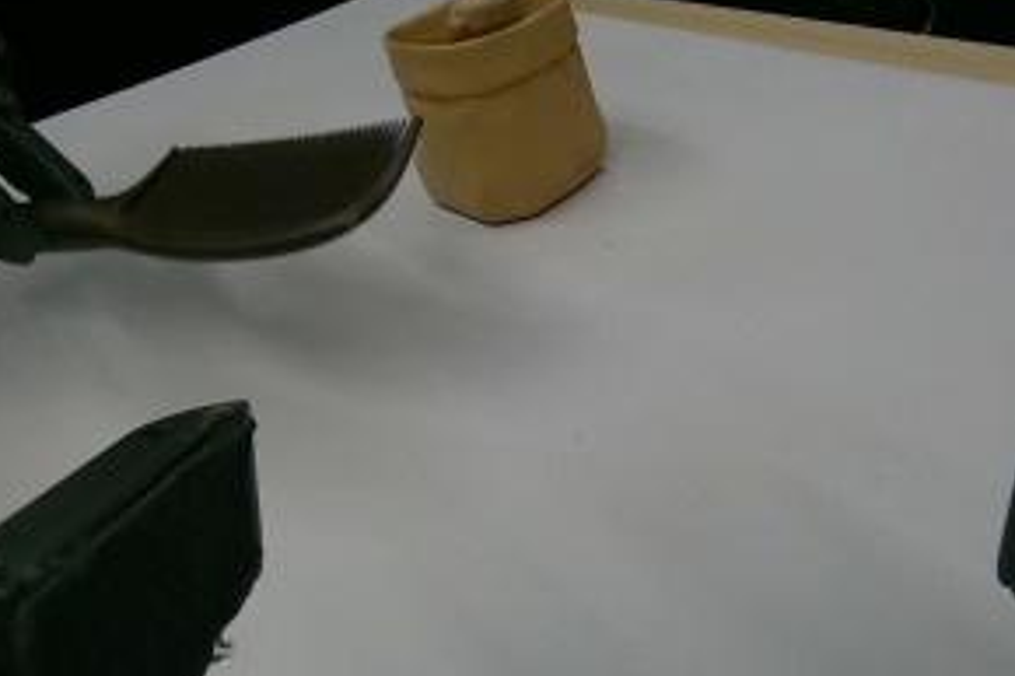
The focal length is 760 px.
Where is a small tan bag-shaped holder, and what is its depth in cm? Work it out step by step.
Pixel: (498, 92)
Endpoints: (481, 35), (529, 214)
Size in pixels = sqrt((529 - 481)^2 + (214 - 35)^2) = 185 px
True size: about 7.3 cm
Distance from the camera = focal length * true size / size in pixels = 760 * 7.3 / 185 = 30.0 cm
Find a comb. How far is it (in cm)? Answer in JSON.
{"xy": [267, 197], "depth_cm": 23.8}
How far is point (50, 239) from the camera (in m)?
0.256
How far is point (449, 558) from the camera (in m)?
0.203
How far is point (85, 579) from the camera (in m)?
0.060
